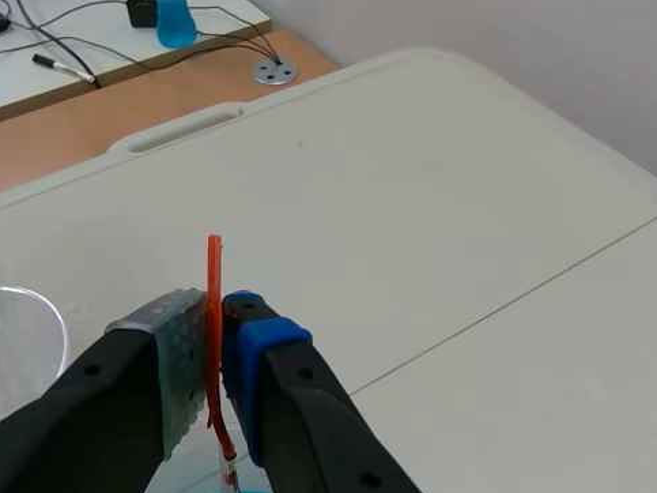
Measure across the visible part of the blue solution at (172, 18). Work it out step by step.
Real span ≈ 5.8 cm
Edge pixels: (157, 22), (190, 14)
Span in the image = √((190 - 157)² + (22 - 14)²) = 34 px
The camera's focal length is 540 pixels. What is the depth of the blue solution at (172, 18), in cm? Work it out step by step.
Distance = focal length · real span / span in the image = 540 · 5.8 / 34 = 92.1 cm
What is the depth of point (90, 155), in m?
0.765
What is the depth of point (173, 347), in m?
0.109
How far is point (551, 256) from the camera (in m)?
0.351
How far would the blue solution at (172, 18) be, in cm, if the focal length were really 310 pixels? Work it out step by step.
Distance = focal length · real span / span in the image = 310 · 5.8 / 34 = 52.9 cm
